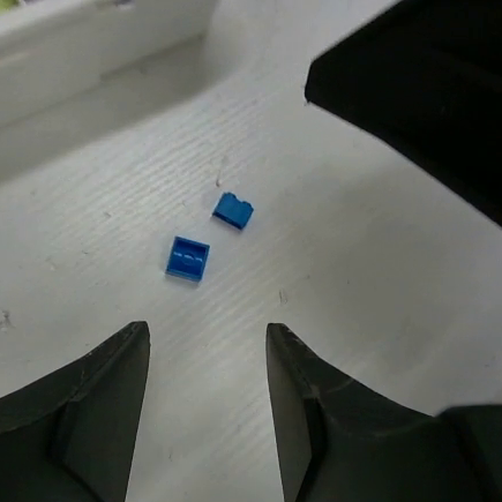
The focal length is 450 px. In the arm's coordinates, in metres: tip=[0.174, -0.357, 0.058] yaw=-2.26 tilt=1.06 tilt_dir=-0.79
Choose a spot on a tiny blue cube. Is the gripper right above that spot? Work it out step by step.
Tiny blue cube: at (188, 256)
Where the gripper would land: (197, 339)
Offset right in the image ≈ -0.006 m
Offset up in the image ≈ 0.035 m
Image right, in the arm's axes = (cos(yaw), sin(yaw)) = (cos(-2.26), sin(-2.26)) = (-0.636, -0.772)
Image up, in the arm's axes = (-sin(yaw), cos(yaw)) = (0.772, -0.636)
Move = offset right * image right + offset up * image up = -0.006 * (-0.636, -0.772) + 0.035 * (0.772, -0.636) = (0.031, -0.018) m
New position = tip + move = (0.174, -0.357) + (0.031, -0.018) = (0.205, -0.375) m
Length of the move = sqrt(0.031^2 + (-0.018)^2) = 0.036 m
Lined up (within 0.02 m)? 0.036 >= 0.02, so no
